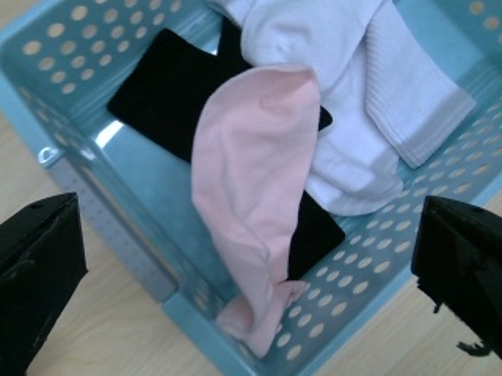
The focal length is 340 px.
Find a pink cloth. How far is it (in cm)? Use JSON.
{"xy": [256, 130], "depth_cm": 21.1}
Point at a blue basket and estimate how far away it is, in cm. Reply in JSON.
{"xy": [60, 58], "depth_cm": 19.2}
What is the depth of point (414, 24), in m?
0.258
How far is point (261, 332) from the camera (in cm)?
16.5
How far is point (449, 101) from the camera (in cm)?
24.3
